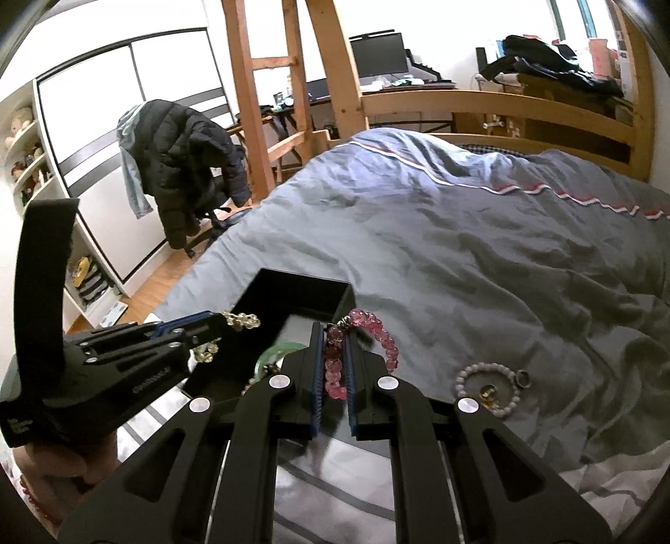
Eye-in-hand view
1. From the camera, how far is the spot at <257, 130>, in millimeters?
559
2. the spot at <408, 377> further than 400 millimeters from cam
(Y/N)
N
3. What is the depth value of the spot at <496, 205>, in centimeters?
37.8
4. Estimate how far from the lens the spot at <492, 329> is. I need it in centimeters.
23.7
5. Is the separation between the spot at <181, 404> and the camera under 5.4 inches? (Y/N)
N
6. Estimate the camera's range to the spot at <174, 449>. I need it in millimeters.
47
